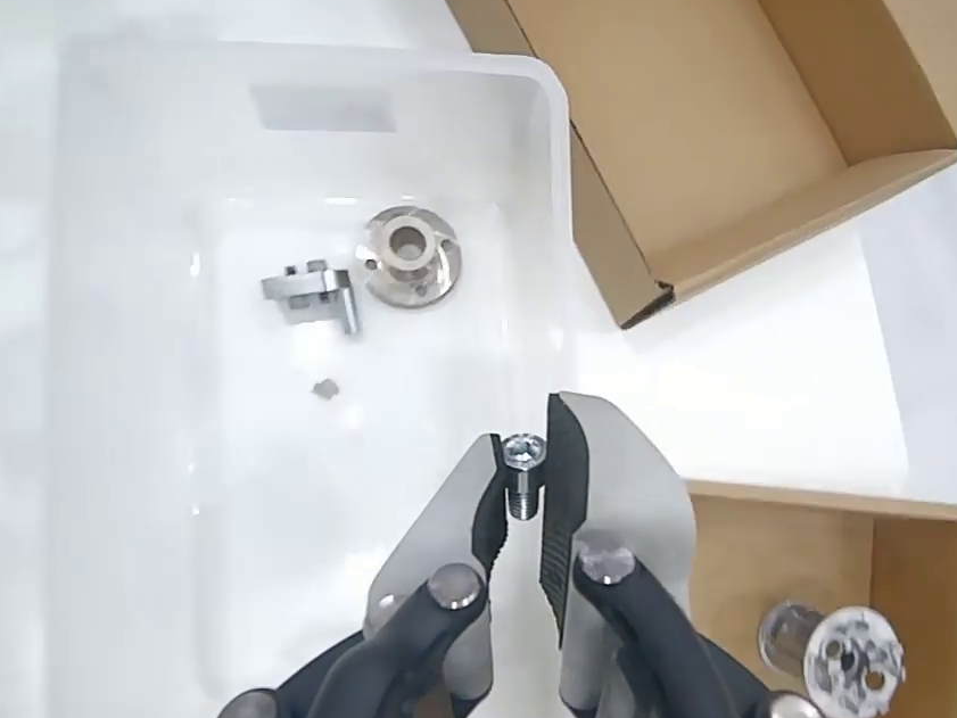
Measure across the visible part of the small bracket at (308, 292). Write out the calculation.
Actual size ≈ 4.8 cm
Endpoints: (261, 282), (355, 302)
Size in pixels = √((355 - 261)² + (302 - 282)²) = 96 px
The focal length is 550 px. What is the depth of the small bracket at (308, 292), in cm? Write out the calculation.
Depth = focal length × actual size / size in pixels = 550 × 4.8 / 96 = 27.5 cm
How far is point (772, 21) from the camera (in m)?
0.356
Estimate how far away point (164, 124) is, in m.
0.229
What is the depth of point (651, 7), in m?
0.344
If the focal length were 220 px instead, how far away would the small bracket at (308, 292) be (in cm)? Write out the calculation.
Depth = focal length × actual size / size in pixels = 220 × 4.8 / 96 = 11.0 cm
